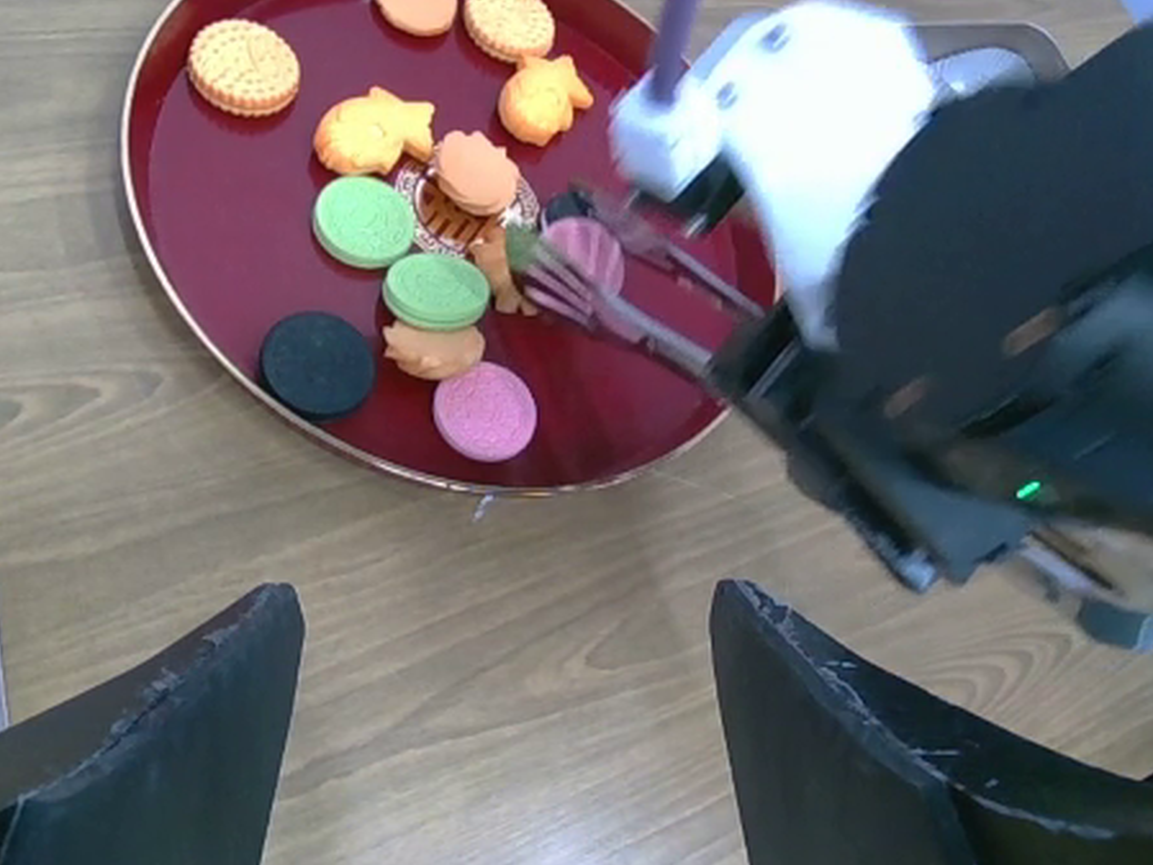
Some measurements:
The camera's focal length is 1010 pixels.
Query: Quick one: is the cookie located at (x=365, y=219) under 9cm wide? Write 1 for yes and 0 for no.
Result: 1
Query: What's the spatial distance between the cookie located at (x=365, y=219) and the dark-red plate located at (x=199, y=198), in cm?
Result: Somewhere around 6.9cm.
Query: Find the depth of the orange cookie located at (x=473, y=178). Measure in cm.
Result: 44.6cm.
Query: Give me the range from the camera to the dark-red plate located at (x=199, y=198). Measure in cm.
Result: 41.6cm or so.
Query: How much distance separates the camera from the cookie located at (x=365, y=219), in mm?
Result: Maybe 429mm.
